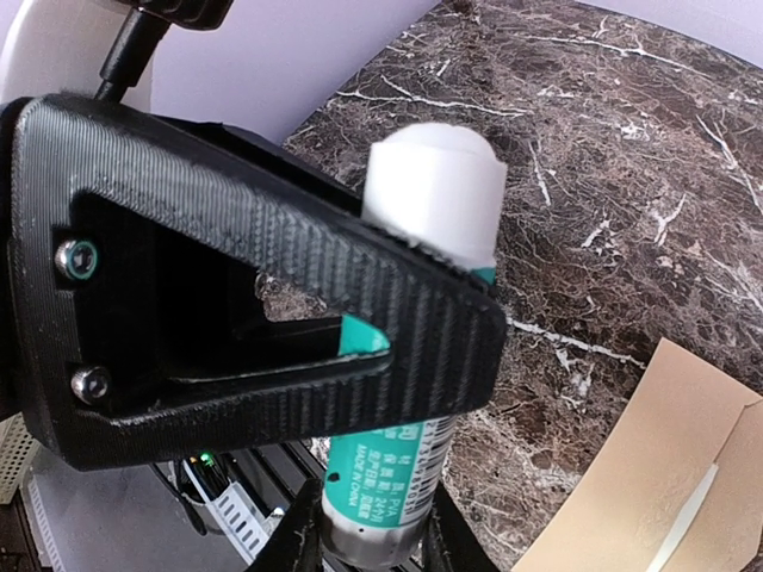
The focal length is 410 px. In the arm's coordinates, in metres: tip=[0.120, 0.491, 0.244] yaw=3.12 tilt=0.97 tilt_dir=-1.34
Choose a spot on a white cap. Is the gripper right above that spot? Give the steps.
White cap: pixel (435, 179)
Going straight down, the gripper lands at: (372, 494)
Offset right in the image ≈ 0.031 m
Offset up in the image ≈ 0.042 m
Image right, in the arm's axes = (cos(yaw), sin(yaw)) = (cos(3.12), sin(3.12)) = (-1.000, 0.022)
Image up, in the arm's axes = (-sin(yaw), cos(yaw)) = (-0.022, -1.000)
Move = offset right × image right + offset up × image up = 0.031 × (-1.000, 0.022) + 0.042 × (-0.022, -1.000) = (-0.032, -0.041) m
Target = tip + move = (0.120, 0.491) + (-0.032, -0.041) = (0.088, 0.450) m
Distance to move = √((-0.032)² + (-0.041)²) = 0.052 m
Lined up (within 0.02 m)? 0.052 ≥ 0.02, so no
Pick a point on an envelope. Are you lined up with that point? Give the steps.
Envelope: pixel (669, 497)
Going straight down, the gripper lands at: (372, 494)
Offset right in the image ≈ 0.150 m
Offset up in the image ≈ -0.035 m
Image right, in the arm's axes = (cos(yaw), sin(yaw)) = (cos(3.12), sin(3.12)) = (-1.000, 0.022)
Image up, in the arm's axes = (-sin(yaw), cos(yaw)) = (-0.022, -1.000)
Move = offset right × image right + offset up × image up = 0.150 × (-1.000, 0.022) + (-0.035) × (-0.022, -1.000) = (-0.149, 0.038) m
Target = tip + move = (0.120, 0.491) + (-0.149, 0.038) = (-0.029, 0.529) m
Distance to move = √((-0.149)² + 0.038²) = 0.154 m
Lined up (within 0.02 m)? 0.154 ≥ 0.02, so no
